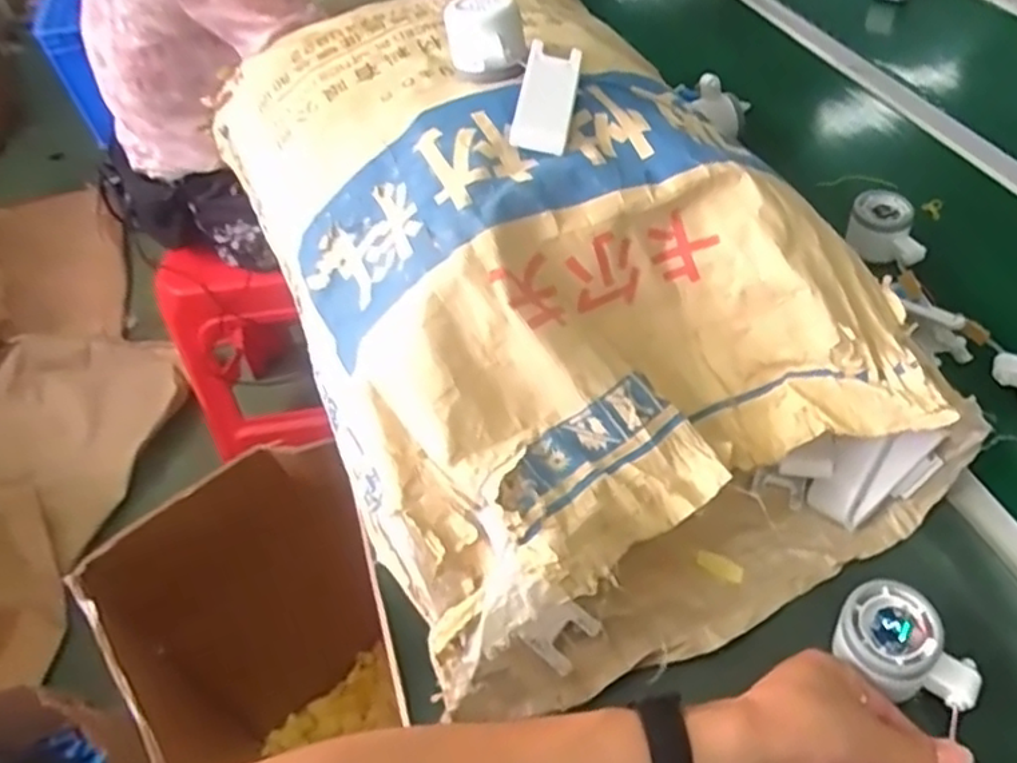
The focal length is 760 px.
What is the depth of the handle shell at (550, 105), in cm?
55.0
